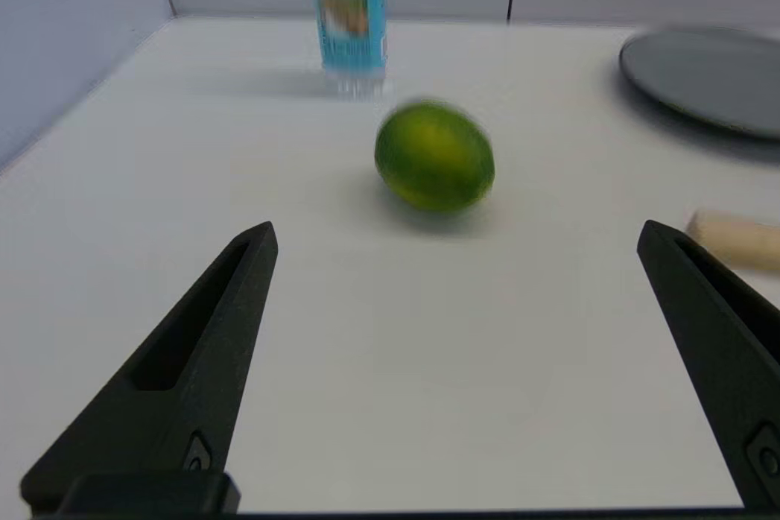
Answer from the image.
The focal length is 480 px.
Does the green lime at 432,146 have a width larger than 2 in? yes
Which object lies further away from the lens, the bottle at 343,56 or the green lime at 432,146? bottle
What is the true 3D distance from the green lime at 432,146 to the bottle at 343,56? Give it in inches. Number only. 7
